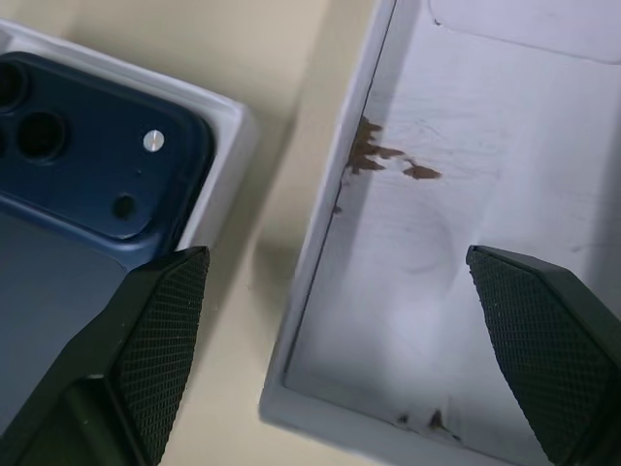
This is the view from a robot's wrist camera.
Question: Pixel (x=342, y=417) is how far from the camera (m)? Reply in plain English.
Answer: The depth is 0.102 meters.

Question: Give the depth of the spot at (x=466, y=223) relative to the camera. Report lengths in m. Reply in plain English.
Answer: Maybe 0.110 meters.

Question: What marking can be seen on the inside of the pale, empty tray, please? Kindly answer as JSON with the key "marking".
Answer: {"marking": "irregular brown patches"}

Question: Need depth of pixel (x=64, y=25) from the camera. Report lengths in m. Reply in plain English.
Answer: The camera is 0.137 meters from pixel (x=64, y=25).

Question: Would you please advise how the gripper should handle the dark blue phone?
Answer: Gently by its edges, avoiding the camera lenses.

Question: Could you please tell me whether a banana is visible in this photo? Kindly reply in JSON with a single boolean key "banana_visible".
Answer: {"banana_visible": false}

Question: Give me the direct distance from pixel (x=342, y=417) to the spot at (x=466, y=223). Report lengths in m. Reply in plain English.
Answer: It comes to 0.064 meters.

